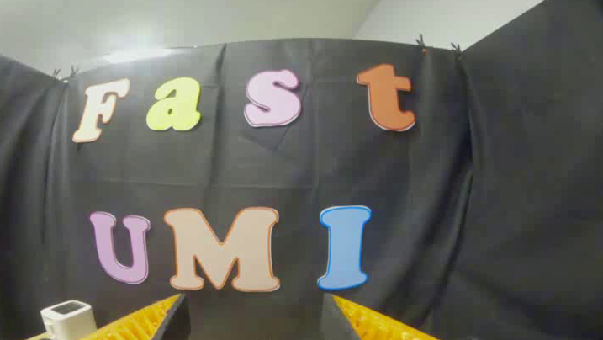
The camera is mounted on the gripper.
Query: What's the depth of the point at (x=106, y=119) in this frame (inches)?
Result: 32.2
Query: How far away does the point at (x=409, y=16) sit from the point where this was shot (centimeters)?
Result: 114.5
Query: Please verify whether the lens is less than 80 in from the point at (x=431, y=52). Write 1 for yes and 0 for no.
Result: 1
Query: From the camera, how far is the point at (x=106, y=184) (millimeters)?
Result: 781
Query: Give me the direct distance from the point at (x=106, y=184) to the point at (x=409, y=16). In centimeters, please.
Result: 168.0
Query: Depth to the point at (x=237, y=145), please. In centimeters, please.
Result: 83.3
